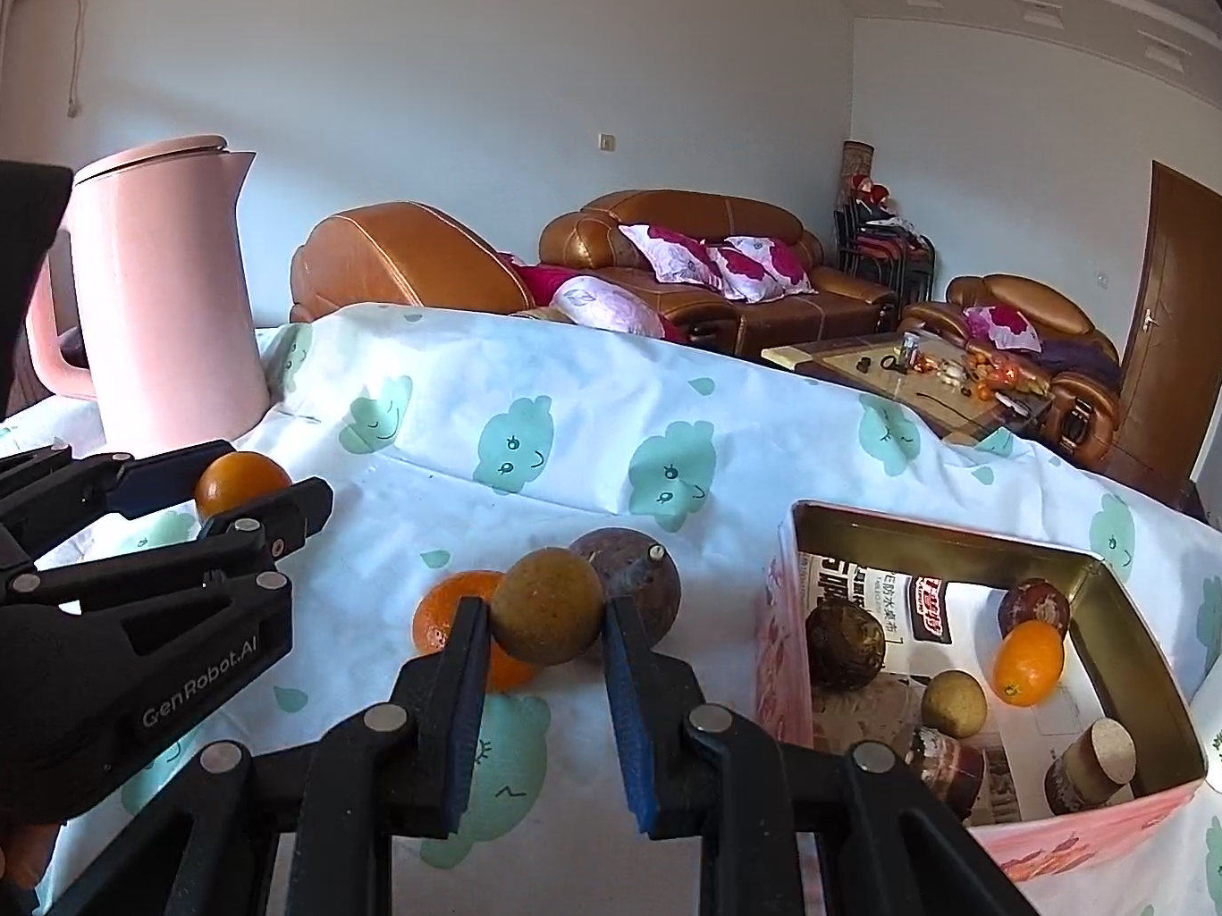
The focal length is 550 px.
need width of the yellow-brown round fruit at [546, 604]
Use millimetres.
24 millimetres

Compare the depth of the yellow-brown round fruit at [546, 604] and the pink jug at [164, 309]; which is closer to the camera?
the yellow-brown round fruit

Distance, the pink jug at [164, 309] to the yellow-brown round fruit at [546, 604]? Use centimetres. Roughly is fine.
33 centimetres

